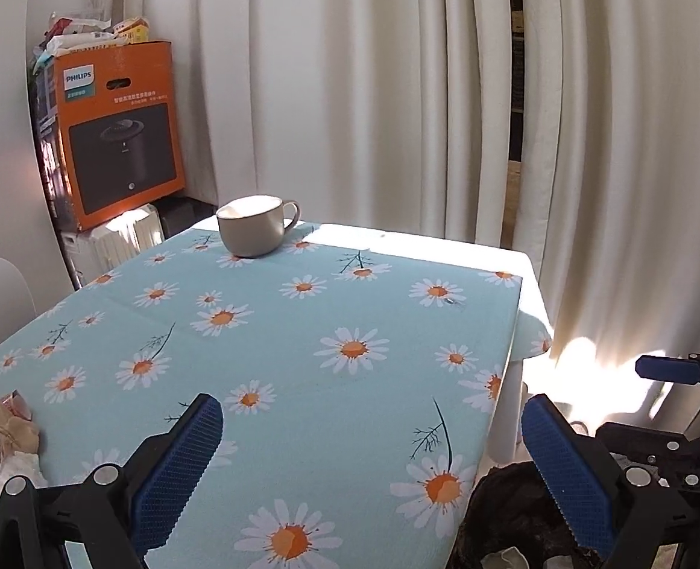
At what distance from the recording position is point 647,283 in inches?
27.47

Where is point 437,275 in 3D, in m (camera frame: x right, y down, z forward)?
(0.107, -0.011, 0.450)

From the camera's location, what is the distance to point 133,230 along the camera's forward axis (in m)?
1.011

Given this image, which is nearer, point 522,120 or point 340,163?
point 522,120

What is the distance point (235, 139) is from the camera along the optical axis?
1.064 meters

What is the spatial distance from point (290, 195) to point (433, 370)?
84.7 cm

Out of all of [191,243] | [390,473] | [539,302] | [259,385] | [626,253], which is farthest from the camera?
[626,253]

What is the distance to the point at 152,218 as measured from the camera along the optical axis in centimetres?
107.3

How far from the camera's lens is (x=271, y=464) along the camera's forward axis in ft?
0.751

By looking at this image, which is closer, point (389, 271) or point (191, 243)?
point (389, 271)

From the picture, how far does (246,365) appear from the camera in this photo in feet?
1.062

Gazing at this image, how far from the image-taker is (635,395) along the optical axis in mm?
764

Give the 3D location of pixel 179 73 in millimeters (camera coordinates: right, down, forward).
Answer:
(-605, -740, 1058)

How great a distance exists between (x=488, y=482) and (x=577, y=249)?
547 mm

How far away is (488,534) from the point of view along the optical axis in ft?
1.305

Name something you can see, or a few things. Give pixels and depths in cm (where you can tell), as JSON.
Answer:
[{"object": "beige cup", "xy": [253, 226], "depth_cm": 50.3}, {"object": "daisy tablecloth", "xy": [310, 323], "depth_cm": 37.8}, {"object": "orange box", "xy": [120, 130], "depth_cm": 90.5}, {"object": "bin", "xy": [515, 551]}]

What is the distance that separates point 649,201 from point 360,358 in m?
0.777

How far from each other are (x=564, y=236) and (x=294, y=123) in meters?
0.729
